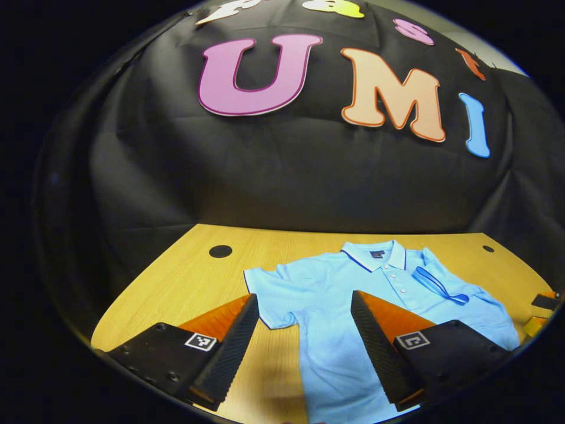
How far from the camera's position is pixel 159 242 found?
1.648 feet

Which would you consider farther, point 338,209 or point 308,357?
point 338,209

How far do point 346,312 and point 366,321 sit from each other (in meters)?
0.147

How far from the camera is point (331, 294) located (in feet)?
0.859

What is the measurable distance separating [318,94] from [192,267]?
0.483 m

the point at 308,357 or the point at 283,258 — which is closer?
the point at 308,357

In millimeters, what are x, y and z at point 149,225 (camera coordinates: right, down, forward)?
(-411, 42, 474)

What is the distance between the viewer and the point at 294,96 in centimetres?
33.5

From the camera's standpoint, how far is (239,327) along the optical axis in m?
0.092

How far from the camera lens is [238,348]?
0.080 meters

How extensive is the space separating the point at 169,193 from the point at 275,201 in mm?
300

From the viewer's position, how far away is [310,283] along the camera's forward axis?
0.290 meters

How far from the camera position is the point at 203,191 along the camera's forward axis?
0.459 m

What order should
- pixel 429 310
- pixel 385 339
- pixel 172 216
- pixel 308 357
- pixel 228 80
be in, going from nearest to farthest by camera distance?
1. pixel 385 339
2. pixel 308 357
3. pixel 429 310
4. pixel 228 80
5. pixel 172 216

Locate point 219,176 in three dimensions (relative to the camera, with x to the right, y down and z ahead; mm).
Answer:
(-155, -98, 437)

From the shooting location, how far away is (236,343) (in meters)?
0.080

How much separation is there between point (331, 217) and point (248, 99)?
381mm

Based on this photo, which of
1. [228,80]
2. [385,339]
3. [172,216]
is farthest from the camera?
[172,216]

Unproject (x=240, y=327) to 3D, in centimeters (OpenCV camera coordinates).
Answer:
(-2.9, 8.0, 9.4)

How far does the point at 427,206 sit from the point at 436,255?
0.172 meters

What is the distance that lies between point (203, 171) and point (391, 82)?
538 millimetres

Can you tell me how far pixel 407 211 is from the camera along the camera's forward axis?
438 millimetres

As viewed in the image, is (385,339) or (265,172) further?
(265,172)
